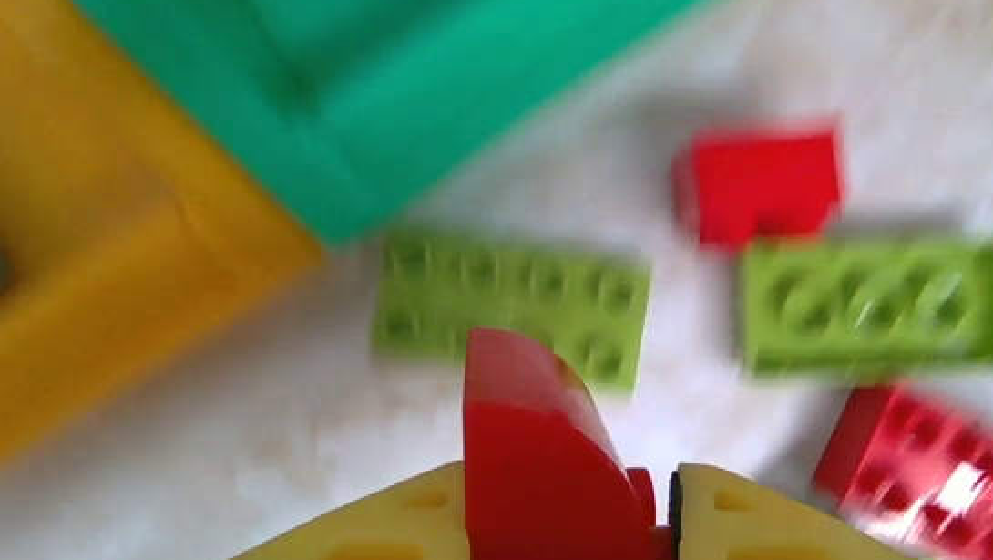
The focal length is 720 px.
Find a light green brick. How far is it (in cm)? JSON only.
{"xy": [447, 283], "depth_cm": 16.8}
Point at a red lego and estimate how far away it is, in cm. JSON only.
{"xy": [933, 478], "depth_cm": 16.2}
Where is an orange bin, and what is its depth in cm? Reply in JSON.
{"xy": [139, 241], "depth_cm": 13.2}
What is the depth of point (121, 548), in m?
0.174
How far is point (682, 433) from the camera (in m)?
0.178
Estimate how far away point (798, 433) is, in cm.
17.9
